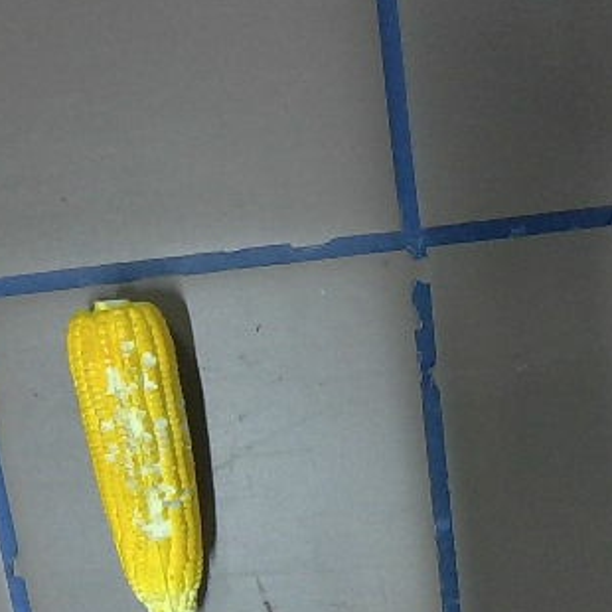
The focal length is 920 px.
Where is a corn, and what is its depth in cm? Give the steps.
Location: (123, 364)
Opposite edges: (98, 480), (191, 463)
Apparent size = sqrt((191 - 98)^2 + (480 - 463)^2) = 95 px
Real size: about 4.6 cm
Depth = focal length * real size / apparent size = 920 * 4.6 / 95 = 44.5 cm
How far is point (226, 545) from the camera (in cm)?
50.3
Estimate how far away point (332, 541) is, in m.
0.502
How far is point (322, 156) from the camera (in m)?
0.454
